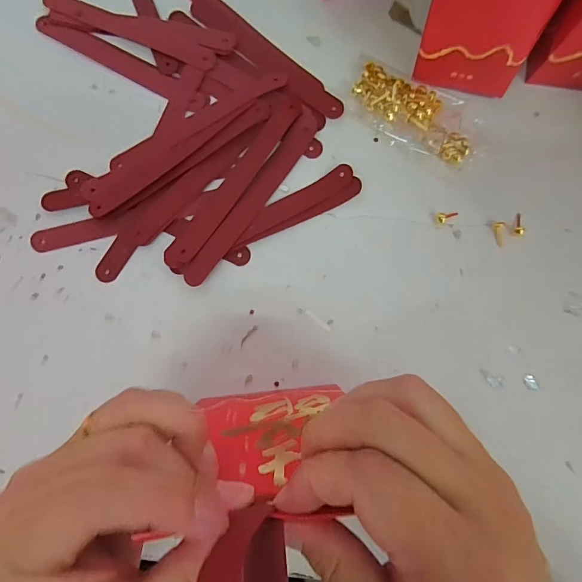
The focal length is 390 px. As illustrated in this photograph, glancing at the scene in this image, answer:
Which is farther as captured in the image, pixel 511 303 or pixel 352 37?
pixel 352 37

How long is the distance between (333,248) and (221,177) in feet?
0.286

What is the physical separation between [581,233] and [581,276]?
2.8cm

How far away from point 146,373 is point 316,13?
270 millimetres

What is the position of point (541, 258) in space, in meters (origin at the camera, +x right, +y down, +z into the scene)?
(0.161, -0.021, 0.252)

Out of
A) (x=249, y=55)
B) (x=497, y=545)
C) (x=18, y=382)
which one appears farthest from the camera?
(x=249, y=55)

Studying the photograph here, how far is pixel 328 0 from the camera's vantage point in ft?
0.903

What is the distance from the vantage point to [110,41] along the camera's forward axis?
27.1 centimetres

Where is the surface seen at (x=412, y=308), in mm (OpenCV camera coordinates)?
(76, 11, 248)

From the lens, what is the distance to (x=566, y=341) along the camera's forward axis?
0.244 m

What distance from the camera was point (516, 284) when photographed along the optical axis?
0.825ft

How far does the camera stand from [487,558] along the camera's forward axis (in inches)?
3.99

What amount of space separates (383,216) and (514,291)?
9.6cm

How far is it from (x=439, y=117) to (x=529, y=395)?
18.5 centimetres

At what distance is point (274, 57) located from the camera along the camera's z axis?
0.269 metres

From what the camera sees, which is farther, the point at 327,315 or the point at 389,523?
the point at 327,315

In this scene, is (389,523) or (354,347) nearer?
(389,523)

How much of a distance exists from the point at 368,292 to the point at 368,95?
0.130 meters

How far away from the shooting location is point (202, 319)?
248mm

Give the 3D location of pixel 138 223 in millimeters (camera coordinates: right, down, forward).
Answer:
(-97, -43, 250)

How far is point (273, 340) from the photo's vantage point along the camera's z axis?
0.807ft

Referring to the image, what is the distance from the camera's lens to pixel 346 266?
253 mm

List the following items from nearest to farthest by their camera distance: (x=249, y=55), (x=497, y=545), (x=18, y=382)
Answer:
(x=497, y=545), (x=18, y=382), (x=249, y=55)
